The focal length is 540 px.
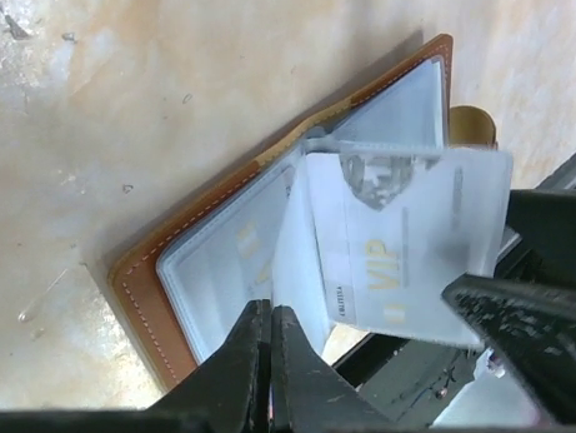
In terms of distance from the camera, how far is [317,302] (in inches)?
8.24

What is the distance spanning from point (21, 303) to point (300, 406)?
8.4cm

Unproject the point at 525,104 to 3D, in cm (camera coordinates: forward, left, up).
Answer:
(32.4, -13.9, 6.5)

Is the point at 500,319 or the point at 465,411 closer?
the point at 500,319

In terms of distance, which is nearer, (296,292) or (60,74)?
(60,74)

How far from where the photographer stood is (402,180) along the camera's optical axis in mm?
169

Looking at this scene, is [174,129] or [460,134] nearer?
[174,129]

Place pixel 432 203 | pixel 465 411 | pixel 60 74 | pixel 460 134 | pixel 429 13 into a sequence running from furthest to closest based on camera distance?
pixel 465 411 → pixel 460 134 → pixel 429 13 → pixel 432 203 → pixel 60 74

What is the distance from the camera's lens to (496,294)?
0.555 ft

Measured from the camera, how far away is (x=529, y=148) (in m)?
0.36

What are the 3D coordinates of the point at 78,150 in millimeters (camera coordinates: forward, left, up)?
(127, 50, 15)

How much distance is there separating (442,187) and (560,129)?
275 mm

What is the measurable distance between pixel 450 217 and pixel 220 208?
0.233 feet

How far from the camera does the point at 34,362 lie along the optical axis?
0.447 ft

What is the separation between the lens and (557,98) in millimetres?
361

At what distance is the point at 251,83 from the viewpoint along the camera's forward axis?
0.16 meters

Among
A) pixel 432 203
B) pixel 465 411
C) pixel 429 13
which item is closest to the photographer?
pixel 432 203

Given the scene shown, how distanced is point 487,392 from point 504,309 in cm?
36.4

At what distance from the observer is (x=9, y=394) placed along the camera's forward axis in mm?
134

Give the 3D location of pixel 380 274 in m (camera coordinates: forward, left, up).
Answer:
(0.193, -0.033, -0.021)

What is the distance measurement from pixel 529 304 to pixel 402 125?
0.274 feet

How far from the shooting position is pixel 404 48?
212mm

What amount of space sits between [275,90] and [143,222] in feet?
0.19
